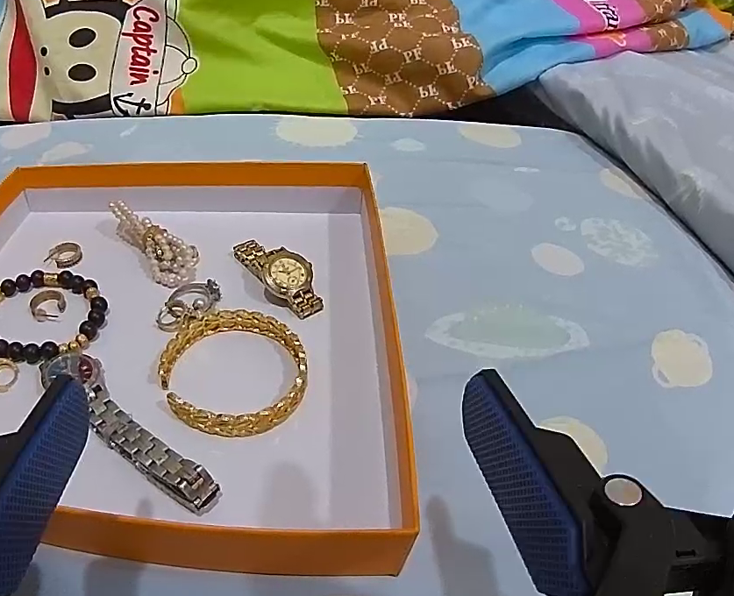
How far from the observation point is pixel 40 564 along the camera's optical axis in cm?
13.2

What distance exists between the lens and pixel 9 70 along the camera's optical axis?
41.4 cm

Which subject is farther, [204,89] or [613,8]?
[613,8]

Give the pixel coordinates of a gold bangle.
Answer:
(230, 414)

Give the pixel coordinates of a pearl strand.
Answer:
(160,247)

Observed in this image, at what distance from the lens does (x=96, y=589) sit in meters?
0.131

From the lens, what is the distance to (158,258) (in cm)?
24.6

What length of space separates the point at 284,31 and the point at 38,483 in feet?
1.621

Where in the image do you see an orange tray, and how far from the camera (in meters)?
(360, 366), 0.213 meters

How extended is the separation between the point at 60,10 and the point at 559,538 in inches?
21.56

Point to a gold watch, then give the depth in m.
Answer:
(282, 273), 0.237 m

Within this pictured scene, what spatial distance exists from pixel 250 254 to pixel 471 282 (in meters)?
0.108

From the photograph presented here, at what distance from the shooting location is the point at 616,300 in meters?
0.257

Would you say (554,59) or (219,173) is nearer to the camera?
(219,173)

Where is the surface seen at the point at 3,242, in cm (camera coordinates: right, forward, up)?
(-19.8, 24.9, 2.7)

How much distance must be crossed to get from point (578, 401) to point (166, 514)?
0.158 meters

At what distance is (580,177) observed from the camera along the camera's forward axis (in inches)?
14.36

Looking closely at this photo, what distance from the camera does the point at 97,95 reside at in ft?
1.416

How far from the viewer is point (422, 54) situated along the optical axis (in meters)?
0.455

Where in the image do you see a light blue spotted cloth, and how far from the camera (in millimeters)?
(580, 317), 247 millimeters

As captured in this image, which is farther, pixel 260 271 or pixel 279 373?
pixel 260 271

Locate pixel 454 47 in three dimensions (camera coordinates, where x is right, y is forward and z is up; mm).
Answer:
(85, 448, 220)

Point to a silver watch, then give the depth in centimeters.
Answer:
[151, 449], 16.4 centimeters
